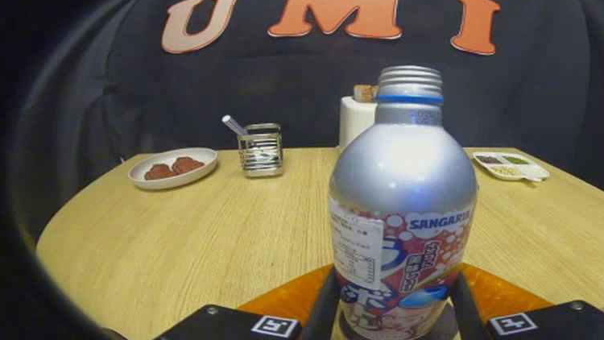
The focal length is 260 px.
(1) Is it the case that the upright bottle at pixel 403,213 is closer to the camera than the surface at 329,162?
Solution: yes
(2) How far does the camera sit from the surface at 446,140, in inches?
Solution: 3.7 inches
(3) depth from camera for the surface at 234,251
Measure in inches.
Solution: 10.4 inches
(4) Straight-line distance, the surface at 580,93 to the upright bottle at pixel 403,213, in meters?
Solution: 0.926 meters
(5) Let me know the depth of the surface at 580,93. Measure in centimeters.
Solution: 43.7 centimeters
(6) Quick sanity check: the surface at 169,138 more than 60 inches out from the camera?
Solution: no
